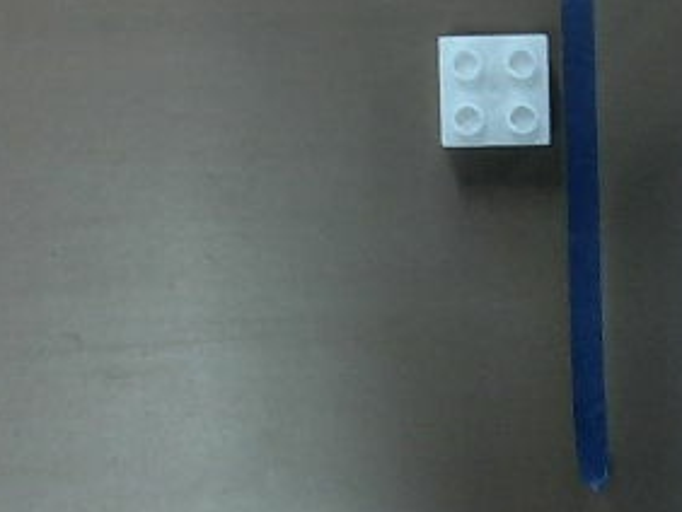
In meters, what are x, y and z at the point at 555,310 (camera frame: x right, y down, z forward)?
(0.068, 0.017, 0.353)

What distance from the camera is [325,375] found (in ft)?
1.194

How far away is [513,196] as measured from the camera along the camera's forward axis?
1.149 feet

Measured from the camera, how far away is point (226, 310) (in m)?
0.365

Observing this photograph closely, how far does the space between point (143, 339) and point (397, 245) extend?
3.44 inches

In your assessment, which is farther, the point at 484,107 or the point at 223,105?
the point at 223,105

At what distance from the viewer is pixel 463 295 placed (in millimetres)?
356

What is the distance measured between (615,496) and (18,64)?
235mm

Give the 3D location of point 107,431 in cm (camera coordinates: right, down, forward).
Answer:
(-7.5, 5.7, 37.4)

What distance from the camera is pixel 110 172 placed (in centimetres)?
36.3

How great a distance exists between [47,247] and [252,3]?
0.335ft

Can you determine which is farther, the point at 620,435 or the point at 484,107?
the point at 620,435

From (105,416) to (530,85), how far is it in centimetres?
17.4

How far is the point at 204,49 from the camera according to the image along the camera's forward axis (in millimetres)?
355

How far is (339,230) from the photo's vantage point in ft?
1.174

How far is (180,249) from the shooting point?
364 mm

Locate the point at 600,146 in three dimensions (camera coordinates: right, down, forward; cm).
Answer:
(8.2, -3.5, 34.5)

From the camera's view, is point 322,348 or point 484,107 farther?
point 322,348

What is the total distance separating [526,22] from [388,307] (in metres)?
0.100

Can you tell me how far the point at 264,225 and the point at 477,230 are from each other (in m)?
0.068

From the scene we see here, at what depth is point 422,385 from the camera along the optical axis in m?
0.361
